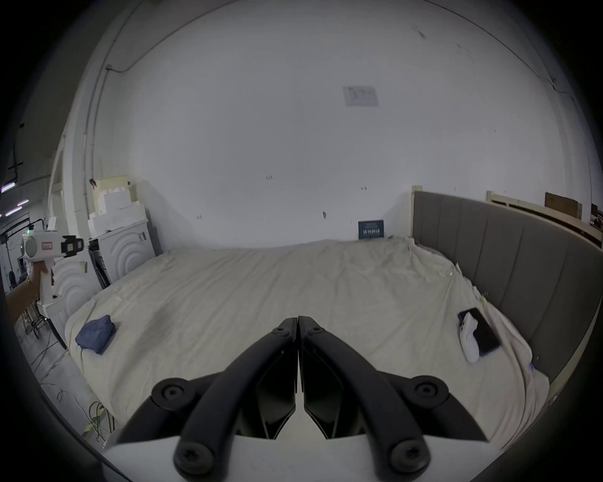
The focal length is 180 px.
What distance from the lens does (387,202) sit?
1.073m

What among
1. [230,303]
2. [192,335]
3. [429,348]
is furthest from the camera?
[230,303]

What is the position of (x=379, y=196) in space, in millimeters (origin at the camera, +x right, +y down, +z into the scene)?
(503, -290, 1071)

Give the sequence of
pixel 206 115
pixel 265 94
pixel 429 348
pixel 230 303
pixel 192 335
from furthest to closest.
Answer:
1. pixel 206 115
2. pixel 265 94
3. pixel 230 303
4. pixel 192 335
5. pixel 429 348

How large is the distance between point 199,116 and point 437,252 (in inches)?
69.83

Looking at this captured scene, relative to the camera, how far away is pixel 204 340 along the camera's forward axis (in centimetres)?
41.5

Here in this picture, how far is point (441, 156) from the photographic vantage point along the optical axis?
907mm

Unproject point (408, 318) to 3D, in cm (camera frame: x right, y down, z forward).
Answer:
(29.6, 21.6, 41.0)

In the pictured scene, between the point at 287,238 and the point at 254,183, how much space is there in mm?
442

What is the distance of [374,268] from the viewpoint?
2.337ft

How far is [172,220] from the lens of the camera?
1328mm

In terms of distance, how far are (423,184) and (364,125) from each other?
0.561 metres

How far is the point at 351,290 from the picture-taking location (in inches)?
23.54

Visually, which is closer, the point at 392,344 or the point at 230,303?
the point at 392,344

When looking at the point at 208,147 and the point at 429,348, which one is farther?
the point at 208,147

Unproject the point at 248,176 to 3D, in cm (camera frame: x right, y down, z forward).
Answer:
(-36.1, -44.1, 113.6)

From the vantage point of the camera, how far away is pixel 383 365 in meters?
0.305

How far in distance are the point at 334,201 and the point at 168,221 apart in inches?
56.65

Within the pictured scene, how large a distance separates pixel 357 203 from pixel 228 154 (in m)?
0.950

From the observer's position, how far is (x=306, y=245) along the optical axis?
1.130 meters

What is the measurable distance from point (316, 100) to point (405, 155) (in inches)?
26.98

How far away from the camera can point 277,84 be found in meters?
0.903

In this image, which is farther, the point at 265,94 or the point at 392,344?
the point at 265,94
